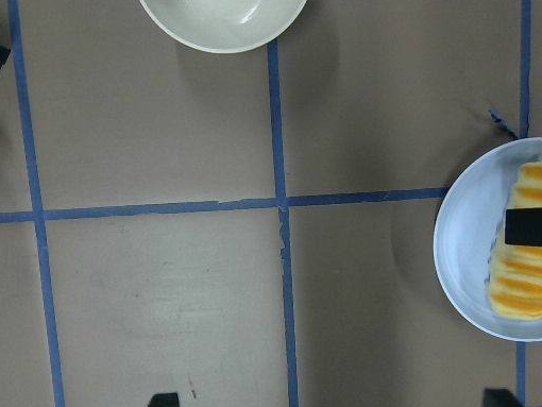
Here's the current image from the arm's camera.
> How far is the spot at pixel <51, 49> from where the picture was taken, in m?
Estimated at 0.484 meters.
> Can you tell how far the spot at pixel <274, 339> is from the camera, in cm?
It's about 50.5 centimeters away.
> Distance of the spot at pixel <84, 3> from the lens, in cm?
Approximately 48.0 centimeters.
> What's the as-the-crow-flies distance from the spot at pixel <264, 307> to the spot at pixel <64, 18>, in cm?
Around 34.1 centimeters.
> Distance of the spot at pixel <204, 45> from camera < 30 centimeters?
no
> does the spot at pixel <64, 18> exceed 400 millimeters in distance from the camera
yes
